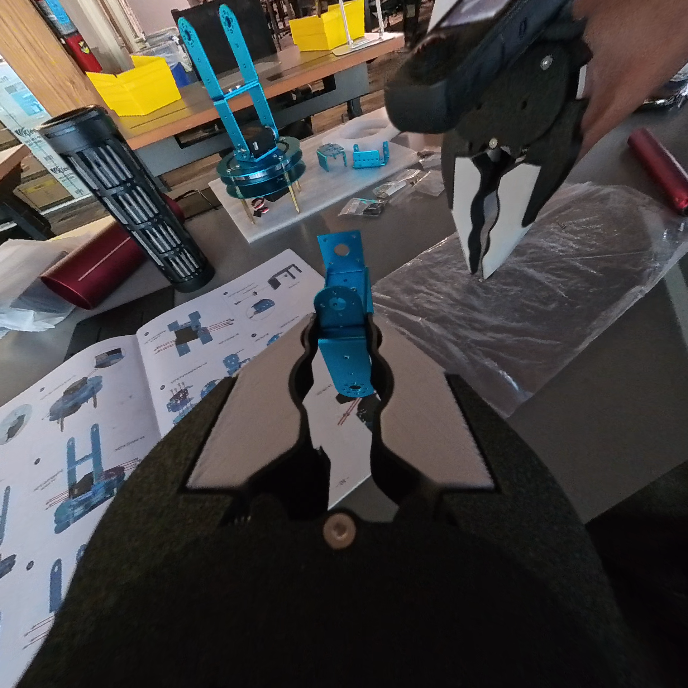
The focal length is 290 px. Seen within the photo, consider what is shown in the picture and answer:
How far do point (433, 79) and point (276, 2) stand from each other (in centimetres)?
744.5

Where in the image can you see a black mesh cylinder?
(126,197)

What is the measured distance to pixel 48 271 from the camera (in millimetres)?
350

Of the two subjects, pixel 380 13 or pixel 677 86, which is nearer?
pixel 677 86

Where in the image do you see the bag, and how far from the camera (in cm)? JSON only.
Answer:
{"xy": [539, 297], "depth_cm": 25.4}

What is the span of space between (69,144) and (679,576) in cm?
62.4

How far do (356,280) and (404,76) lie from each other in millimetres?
96

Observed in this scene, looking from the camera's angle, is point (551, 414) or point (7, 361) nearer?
point (551, 414)

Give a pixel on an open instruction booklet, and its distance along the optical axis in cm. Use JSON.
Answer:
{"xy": [193, 357], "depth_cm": 29.2}

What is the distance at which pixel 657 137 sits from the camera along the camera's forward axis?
0.365 m

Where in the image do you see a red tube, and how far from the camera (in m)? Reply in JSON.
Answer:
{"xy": [92, 268], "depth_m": 0.368}

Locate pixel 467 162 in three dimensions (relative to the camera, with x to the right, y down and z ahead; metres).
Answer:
(0.094, -0.138, 0.220)

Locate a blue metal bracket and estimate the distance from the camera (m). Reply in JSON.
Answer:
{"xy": [346, 357], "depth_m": 0.154}

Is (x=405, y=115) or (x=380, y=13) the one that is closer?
(x=405, y=115)

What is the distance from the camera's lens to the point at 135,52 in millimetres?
4000

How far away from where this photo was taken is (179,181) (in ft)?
8.355

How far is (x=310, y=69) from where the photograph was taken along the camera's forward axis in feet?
3.408

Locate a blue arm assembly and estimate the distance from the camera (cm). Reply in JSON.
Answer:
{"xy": [247, 156], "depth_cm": 37.0}

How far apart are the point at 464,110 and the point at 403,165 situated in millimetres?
355

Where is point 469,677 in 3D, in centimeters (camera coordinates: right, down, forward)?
(1.6, 4.3, 3.7)

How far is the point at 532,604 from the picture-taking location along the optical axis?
0.142 ft

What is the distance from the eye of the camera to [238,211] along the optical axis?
47.3 cm

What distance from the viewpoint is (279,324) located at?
0.301 metres
